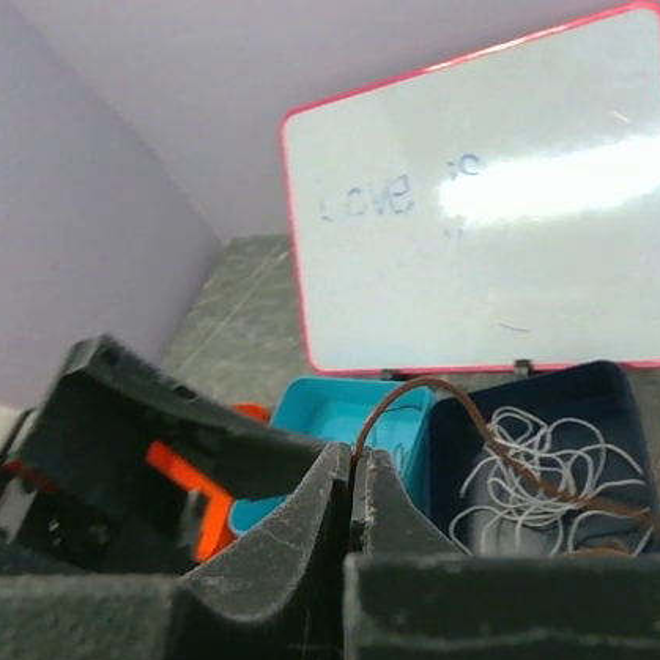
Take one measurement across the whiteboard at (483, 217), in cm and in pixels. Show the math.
Actual size ~ 29.5 cm
Endpoints: (473, 53), (494, 369)
Apparent size = sqrt((494 - 473)**2 + (369 - 53)**2) = 317 px
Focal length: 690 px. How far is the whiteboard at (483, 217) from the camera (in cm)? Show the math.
Distance from the camera = focal length * actual size / apparent size = 690 * 29.5 / 317 = 64.2 cm
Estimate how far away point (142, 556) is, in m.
0.27
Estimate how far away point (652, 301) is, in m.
0.58
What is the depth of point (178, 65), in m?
0.81
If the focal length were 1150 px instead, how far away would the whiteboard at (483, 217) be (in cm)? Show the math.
Distance from the camera = focal length * actual size / apparent size = 1150 * 29.5 / 317 = 107.0 cm
